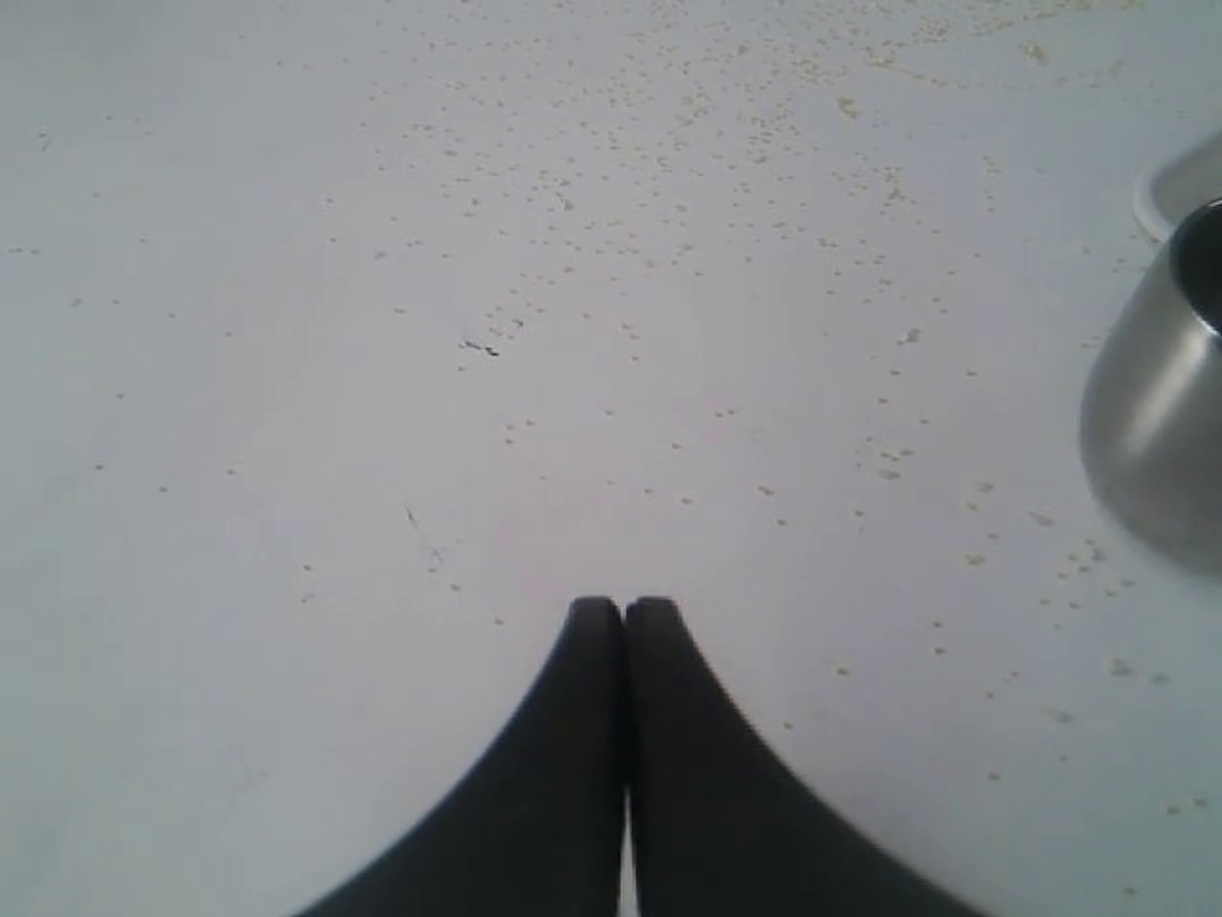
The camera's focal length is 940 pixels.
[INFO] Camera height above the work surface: 0.229 meters
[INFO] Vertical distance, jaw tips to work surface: 0.118 meters
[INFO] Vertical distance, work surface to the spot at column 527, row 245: 0.000 meters
